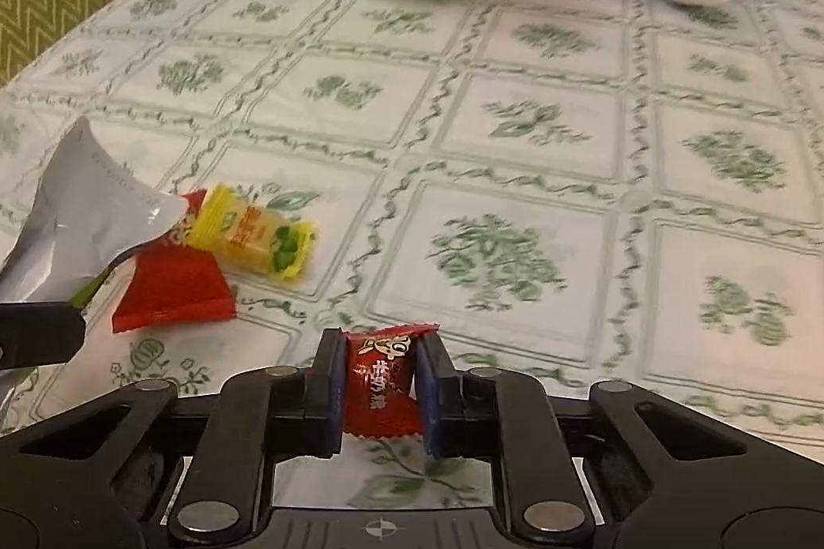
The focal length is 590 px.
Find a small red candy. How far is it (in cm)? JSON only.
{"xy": [380, 381], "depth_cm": 12.5}
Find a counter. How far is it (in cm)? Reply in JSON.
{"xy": [540, 148], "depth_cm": 25.6}
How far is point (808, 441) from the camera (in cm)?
14.4
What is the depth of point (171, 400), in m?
0.085
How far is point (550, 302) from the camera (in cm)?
20.0
